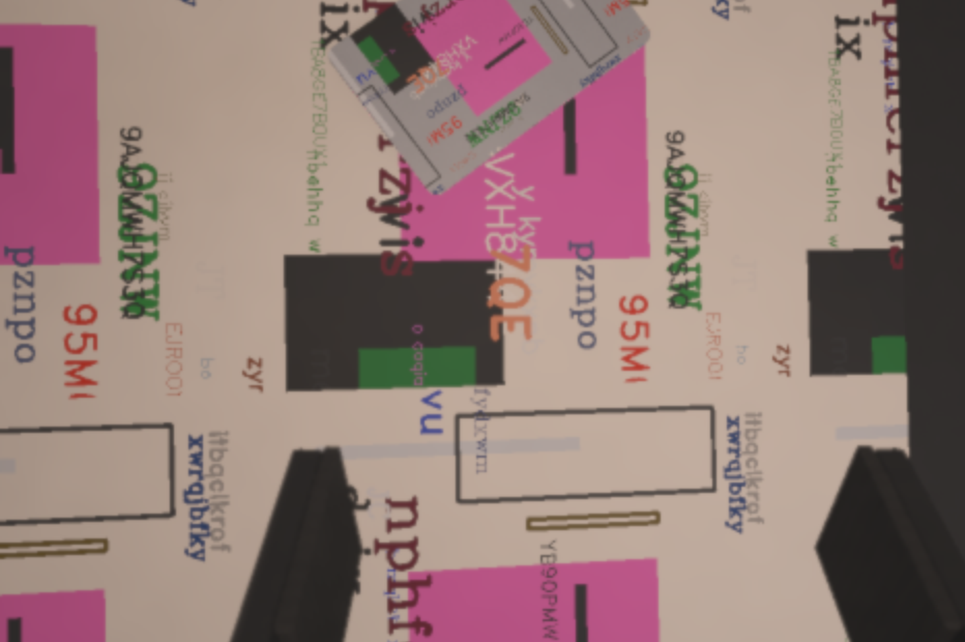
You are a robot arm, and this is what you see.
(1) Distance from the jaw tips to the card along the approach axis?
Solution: For the fingertips to be even with the card, the arm must advance 6.5 inches.
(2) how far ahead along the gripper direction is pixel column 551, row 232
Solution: Only counting the approach direction, pixel column 551, row 232 is forward of the fingertip plane by 5.2 inches.
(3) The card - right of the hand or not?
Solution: No.
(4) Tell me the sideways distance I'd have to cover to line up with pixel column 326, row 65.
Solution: Laterally, pixel column 326, row 65 lies away from the gripper tips by 2.7 inches to the left.
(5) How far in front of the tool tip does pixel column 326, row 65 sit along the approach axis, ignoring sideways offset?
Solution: Moving straight along its axis, the tool tip reaches the level of pixel column 326, row 65 after 6.2 inches.
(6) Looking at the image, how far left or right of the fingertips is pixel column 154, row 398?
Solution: I need to move sideways to line up with pixel column 154, row 398, and the move is 4.6 inches to the left.
